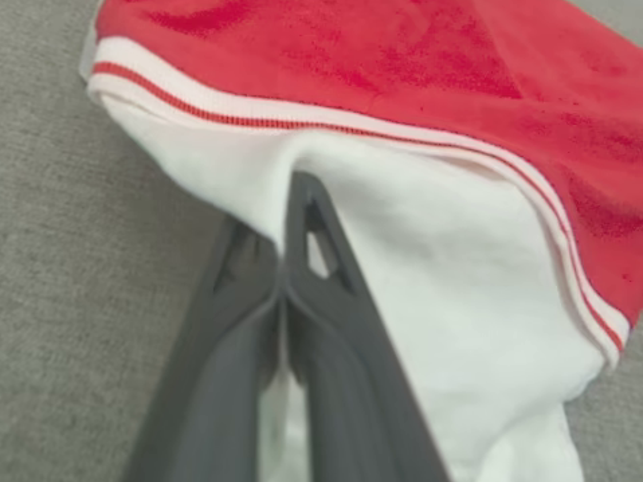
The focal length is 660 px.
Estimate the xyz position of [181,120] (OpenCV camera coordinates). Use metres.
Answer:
(-0.027, -0.023, 0.122)

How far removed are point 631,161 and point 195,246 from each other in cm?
12.9

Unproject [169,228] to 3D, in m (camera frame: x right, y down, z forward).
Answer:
(-0.039, -0.003, 0.169)

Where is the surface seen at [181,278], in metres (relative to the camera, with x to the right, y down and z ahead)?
(-0.034, 0.009, 0.163)

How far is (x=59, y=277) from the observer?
152mm

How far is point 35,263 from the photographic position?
152mm

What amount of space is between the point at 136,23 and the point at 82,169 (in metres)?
0.051

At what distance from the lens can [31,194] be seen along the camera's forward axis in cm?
16.1

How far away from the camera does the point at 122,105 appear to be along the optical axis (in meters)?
0.122

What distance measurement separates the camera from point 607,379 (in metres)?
0.193

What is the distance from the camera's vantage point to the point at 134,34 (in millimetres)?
131

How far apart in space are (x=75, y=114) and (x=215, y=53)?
0.060m

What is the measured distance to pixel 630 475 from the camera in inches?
7.10

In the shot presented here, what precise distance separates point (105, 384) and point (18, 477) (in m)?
0.024

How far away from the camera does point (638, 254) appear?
0.649ft

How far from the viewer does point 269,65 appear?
146mm
